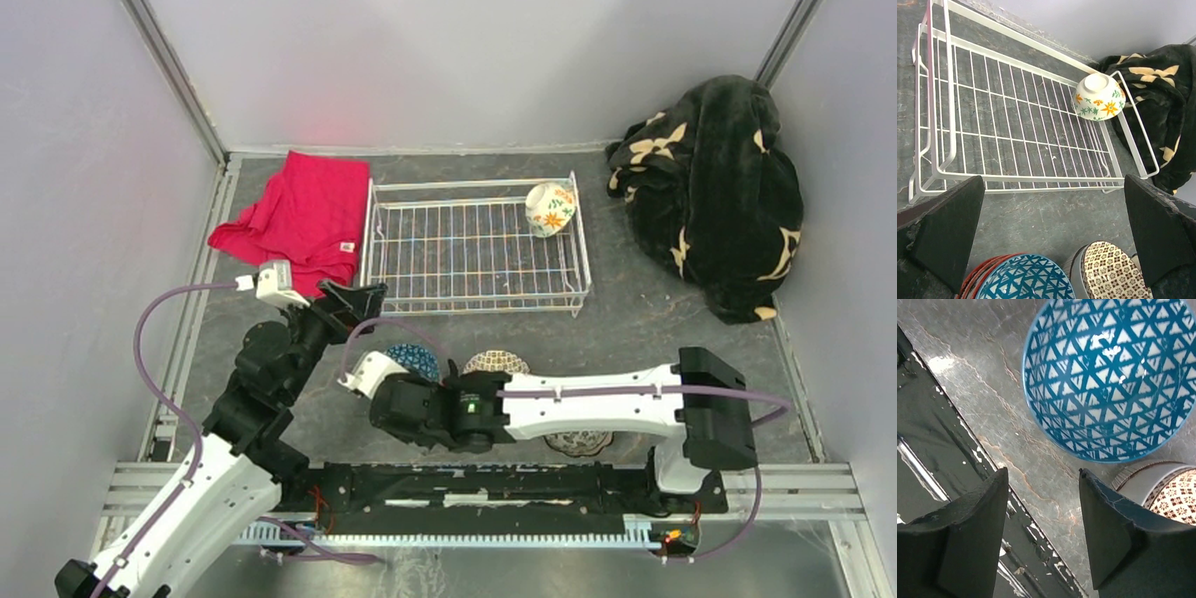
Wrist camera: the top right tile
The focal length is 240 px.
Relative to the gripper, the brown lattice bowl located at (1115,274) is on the right.
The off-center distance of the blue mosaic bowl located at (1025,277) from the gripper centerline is 3.3 centimeters to the left.
